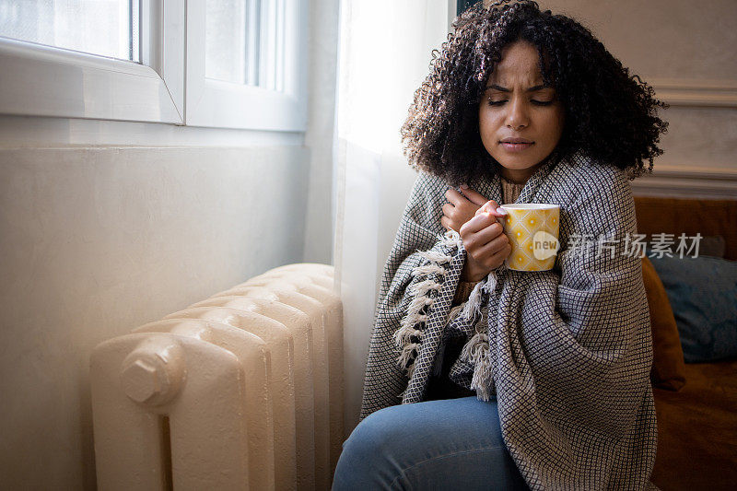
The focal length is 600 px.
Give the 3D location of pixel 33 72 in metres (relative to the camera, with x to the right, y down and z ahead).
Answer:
(-0.42, -0.22, 0.76)

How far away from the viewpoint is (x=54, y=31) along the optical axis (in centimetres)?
86

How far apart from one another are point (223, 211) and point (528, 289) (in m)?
0.66

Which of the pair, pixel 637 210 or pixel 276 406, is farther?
pixel 637 210

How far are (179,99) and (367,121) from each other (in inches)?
14.0

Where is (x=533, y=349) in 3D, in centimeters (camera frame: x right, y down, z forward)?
(25, 16, 90)

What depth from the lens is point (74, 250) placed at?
2.82 feet

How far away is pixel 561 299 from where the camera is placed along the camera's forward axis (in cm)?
91

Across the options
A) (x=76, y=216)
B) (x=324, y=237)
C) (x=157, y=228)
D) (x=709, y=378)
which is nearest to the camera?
(x=76, y=216)

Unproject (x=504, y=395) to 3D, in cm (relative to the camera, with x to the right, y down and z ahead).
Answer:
(20, 22, 87)

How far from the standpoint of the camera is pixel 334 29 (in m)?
1.64

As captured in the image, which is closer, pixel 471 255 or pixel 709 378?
pixel 471 255

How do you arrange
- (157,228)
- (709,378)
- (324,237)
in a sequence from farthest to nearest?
1. (324,237)
2. (709,378)
3. (157,228)

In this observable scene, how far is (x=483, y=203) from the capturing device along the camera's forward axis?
1027 millimetres

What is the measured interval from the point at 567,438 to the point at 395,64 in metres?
0.75

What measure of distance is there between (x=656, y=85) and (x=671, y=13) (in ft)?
0.67

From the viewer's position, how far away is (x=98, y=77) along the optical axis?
872 mm

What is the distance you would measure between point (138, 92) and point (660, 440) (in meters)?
1.12

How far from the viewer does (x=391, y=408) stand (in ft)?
3.06

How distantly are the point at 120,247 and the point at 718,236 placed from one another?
1511 mm

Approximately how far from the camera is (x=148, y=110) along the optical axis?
99 cm

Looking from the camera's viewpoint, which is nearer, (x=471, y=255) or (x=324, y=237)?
(x=471, y=255)

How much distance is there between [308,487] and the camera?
1112mm
